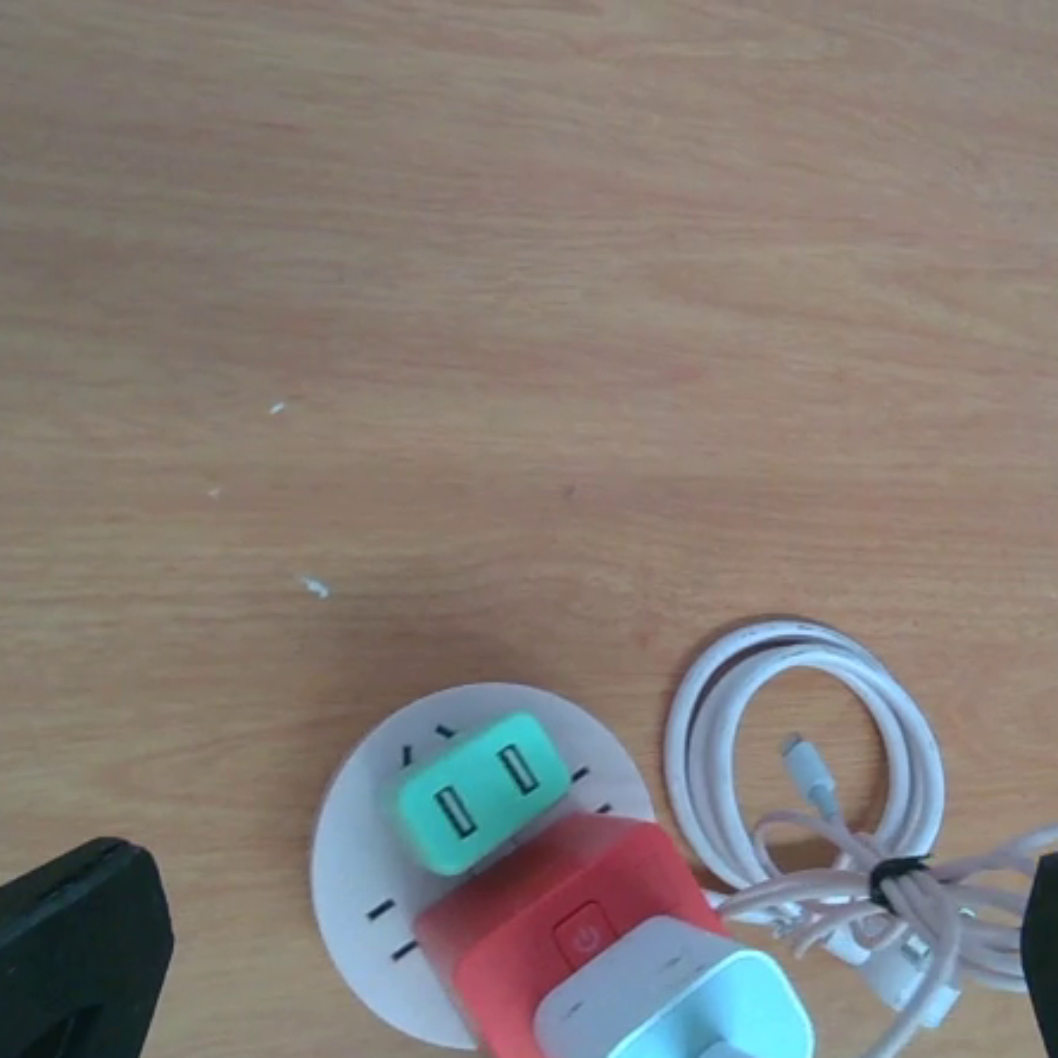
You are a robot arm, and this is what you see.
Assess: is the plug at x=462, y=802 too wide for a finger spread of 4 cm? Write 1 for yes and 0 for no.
0

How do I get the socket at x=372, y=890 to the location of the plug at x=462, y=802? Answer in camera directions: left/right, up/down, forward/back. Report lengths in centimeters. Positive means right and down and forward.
(2.9, -3.2, -3.1)

